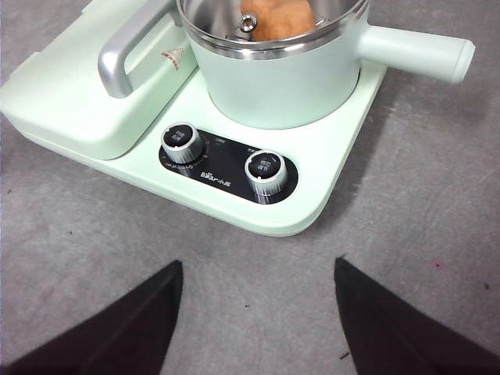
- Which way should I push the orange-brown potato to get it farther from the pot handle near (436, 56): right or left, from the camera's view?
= left
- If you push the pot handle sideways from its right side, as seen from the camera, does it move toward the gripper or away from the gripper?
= toward the gripper
